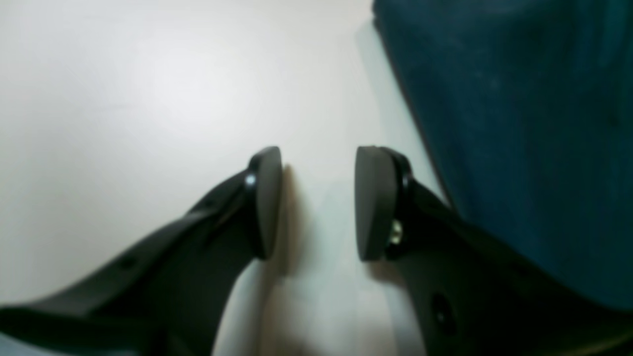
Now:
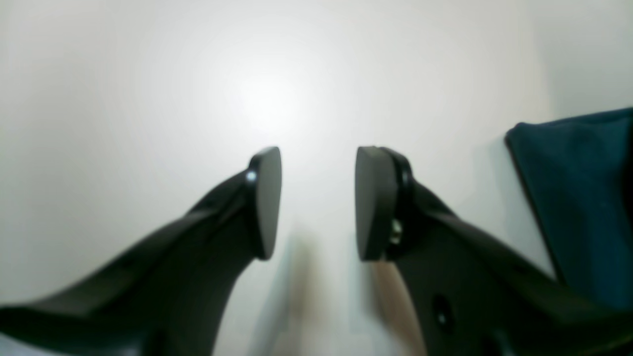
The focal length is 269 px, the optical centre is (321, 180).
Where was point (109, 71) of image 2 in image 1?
out of view
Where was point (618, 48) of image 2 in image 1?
out of view
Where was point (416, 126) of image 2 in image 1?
[226, 39]
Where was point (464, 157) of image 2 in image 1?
[296, 73]
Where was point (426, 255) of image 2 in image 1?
on the gripper
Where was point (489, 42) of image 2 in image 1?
out of view
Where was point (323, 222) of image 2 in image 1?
[106, 196]
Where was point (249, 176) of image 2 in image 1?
on the gripper
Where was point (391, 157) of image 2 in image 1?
on the gripper
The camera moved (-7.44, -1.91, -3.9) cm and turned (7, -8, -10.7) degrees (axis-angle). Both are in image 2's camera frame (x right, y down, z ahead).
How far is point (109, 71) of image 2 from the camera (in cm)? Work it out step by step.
Same point in image 1: out of view, so can't triangulate
Depth ≈ 18.4 cm
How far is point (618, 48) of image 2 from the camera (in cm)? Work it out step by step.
Same point in image 1: out of view, so can't triangulate
Depth ≈ 18.0 cm
